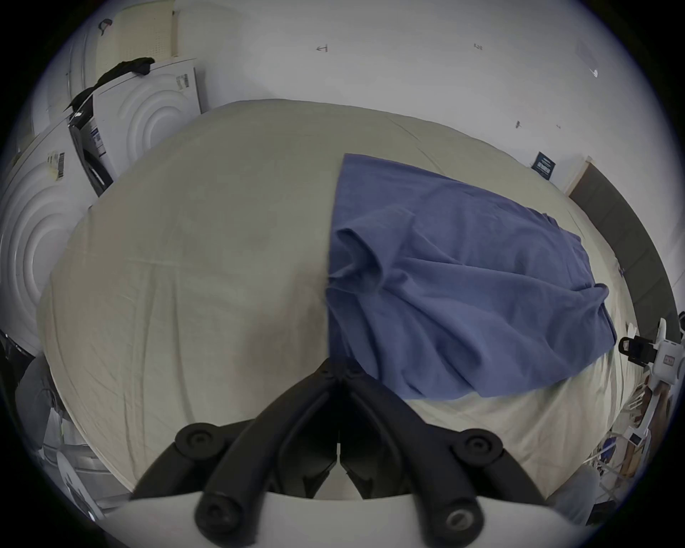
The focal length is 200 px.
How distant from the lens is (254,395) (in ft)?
0.387

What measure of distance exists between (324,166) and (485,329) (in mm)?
295

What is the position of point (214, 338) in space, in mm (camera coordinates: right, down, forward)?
(-102, 51, 136)

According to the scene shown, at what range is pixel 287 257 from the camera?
0.183 m

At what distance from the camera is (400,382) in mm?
126

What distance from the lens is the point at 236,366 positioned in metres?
0.127

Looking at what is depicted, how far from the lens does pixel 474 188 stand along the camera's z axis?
0.974 ft

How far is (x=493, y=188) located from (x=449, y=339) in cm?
38.2

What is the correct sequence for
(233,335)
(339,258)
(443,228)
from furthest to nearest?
(443,228) > (339,258) > (233,335)

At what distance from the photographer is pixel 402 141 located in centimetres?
38.8

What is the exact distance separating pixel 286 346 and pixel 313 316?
3.1cm

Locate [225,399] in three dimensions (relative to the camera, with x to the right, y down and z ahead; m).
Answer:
(-0.085, 0.090, 0.113)

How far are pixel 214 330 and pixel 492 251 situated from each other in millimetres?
308

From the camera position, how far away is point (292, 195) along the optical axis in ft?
0.766

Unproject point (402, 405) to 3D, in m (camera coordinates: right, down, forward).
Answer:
(0.023, 0.050, 0.065)

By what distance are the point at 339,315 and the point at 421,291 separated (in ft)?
0.238

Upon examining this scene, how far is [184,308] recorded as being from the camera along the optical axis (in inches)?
5.70

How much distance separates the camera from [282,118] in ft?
1.416

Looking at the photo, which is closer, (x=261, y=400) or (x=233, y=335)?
(x=261, y=400)

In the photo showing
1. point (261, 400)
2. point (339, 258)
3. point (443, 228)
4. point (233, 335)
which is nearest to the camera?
point (261, 400)

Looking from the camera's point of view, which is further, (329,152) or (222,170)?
(329,152)

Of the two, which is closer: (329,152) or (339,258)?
(339,258)

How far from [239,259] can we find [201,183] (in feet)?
0.620
